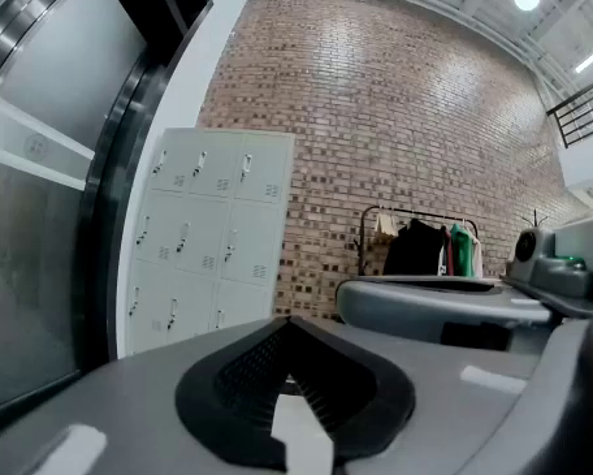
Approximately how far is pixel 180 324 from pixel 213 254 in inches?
18.68

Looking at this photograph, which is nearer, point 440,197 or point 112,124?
point 112,124

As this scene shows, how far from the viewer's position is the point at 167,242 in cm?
101.6

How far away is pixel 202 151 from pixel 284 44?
1.714 metres

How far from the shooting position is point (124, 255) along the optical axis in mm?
931

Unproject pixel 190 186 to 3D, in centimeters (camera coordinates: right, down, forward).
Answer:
(-62.8, -29.9, 104.5)

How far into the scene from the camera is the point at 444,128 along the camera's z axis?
1588mm

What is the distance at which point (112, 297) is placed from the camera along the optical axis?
0.840 m

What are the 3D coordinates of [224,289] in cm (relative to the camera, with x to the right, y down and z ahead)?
(-39.2, 28.9, 101.7)

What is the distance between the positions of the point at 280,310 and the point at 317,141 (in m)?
1.385

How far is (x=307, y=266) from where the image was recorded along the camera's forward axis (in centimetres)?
145.4

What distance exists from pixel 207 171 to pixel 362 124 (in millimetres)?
1365

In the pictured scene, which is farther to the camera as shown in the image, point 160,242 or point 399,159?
point 399,159

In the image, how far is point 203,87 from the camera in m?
1.448

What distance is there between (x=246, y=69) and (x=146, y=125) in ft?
4.157

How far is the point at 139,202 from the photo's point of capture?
1.012 metres

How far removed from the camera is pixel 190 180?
1048 millimetres

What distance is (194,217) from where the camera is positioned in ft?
3.394

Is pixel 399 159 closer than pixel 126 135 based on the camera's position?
No

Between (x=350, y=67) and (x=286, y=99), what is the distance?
32.38 inches

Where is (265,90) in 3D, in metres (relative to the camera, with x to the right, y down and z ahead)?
(-0.270, -1.373, 1.542)
